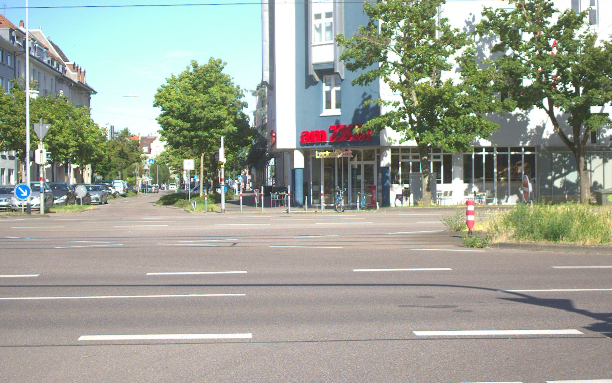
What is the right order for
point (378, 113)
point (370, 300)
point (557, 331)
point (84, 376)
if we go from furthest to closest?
point (378, 113) → point (370, 300) → point (557, 331) → point (84, 376)

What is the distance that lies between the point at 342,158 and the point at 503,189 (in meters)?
9.81

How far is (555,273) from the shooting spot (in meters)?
15.6

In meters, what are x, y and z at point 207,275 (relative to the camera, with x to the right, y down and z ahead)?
(-1.40, 1.26, 15.73)

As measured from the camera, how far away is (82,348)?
9375mm

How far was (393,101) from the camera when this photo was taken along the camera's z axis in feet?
143

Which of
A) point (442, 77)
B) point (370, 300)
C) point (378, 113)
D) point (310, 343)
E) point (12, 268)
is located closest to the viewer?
point (310, 343)

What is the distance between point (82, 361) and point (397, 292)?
538cm

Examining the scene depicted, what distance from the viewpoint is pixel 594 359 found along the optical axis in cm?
882

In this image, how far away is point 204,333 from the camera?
10.2 m

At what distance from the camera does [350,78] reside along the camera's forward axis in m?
54.0

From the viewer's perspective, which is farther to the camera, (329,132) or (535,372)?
(329,132)

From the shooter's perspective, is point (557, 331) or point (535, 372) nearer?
point (535, 372)

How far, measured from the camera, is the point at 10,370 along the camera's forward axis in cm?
837

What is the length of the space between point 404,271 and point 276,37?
42.9 m

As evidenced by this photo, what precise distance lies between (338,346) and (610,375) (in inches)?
92.1

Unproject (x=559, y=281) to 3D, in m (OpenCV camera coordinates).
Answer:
(3.40, 1.25, 14.55)

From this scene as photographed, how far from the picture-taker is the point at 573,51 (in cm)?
5114

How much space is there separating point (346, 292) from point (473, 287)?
5.68 ft

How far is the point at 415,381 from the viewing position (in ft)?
26.0

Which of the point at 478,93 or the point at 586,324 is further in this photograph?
the point at 478,93

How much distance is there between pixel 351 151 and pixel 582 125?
11967mm

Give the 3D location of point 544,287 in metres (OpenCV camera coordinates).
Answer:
(3.05, 1.26, 13.84)
